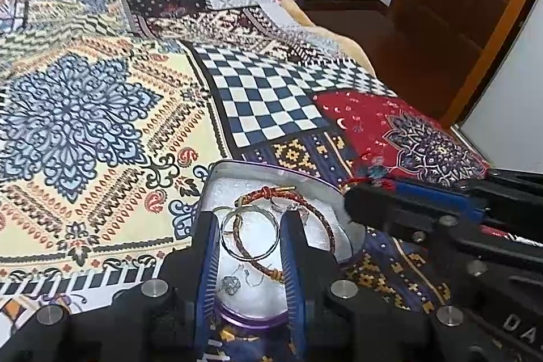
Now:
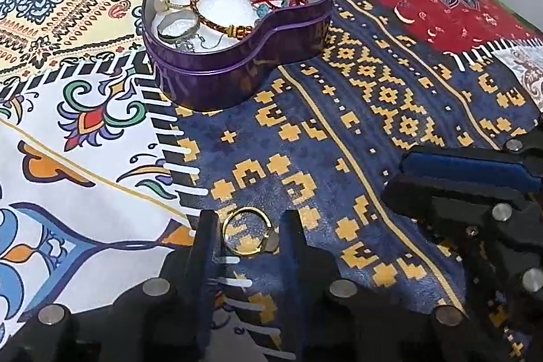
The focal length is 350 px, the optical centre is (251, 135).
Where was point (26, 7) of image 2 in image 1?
[55, 172]
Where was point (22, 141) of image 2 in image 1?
hidden
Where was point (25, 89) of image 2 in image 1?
[70, 289]
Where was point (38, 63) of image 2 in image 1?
[79, 258]
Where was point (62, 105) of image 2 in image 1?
hidden
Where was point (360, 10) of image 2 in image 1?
hidden
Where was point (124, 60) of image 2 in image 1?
hidden
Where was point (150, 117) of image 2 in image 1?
hidden
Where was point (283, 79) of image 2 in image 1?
hidden
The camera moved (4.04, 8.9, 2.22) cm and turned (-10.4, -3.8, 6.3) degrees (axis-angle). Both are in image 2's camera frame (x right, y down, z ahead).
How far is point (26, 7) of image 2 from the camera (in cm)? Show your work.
Same point in image 1: (55, 172)
Lens distortion: too large to triangulate
Depth: about 19.3 cm
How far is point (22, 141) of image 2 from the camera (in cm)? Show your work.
Same point in image 1: hidden, so can't triangulate
Depth: about 13.2 cm
